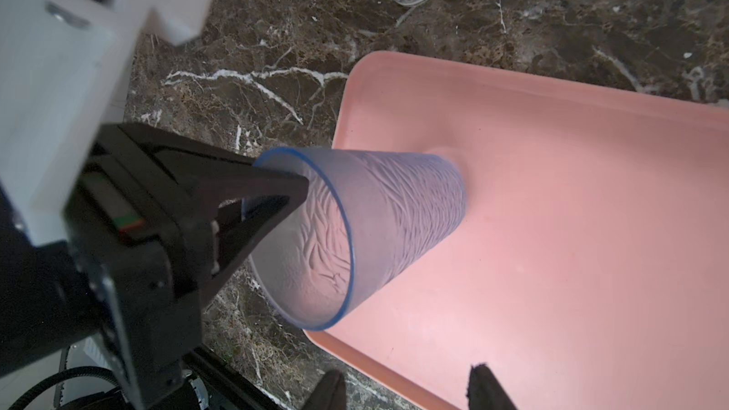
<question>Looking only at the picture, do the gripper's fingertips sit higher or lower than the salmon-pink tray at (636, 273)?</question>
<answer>lower</answer>
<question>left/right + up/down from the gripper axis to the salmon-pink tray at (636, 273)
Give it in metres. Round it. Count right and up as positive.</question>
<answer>(0.16, -0.05)</answer>
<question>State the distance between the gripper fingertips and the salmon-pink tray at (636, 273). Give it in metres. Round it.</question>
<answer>0.20</answer>
